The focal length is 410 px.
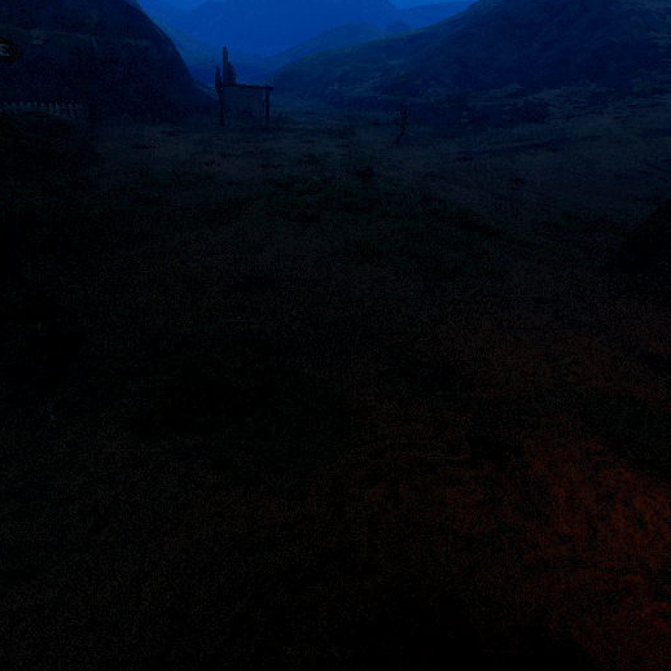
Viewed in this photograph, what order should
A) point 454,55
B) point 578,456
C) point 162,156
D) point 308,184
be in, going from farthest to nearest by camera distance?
point 454,55 → point 162,156 → point 308,184 → point 578,456

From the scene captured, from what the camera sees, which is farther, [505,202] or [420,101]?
[420,101]

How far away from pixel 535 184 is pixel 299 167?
28.0ft

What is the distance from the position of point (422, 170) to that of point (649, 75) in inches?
742

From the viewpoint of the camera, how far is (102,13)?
22.6m

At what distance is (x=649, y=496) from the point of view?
3.65 metres

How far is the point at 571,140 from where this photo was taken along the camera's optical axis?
1930cm

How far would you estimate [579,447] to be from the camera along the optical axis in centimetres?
407

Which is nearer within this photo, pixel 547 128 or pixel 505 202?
pixel 505 202

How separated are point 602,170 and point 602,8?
23.8 meters

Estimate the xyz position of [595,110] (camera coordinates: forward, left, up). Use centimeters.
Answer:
(2249, -1451, 1261)

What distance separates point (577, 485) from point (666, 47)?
33.6m

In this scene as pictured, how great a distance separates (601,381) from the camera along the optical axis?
500 cm

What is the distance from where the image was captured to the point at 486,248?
884 cm

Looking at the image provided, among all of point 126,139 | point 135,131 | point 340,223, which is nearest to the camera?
point 340,223

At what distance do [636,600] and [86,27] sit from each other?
3058cm

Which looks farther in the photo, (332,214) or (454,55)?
(454,55)

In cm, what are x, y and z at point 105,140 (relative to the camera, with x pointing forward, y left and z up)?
(1615, 917, 781)

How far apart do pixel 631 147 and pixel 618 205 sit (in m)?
6.77

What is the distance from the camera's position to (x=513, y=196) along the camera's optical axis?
1323 centimetres

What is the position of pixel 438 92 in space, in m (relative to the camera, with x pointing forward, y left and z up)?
(33.36, -8.54, 20.23)

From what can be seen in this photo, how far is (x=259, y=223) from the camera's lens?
9.07 metres

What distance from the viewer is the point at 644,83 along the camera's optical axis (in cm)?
2278
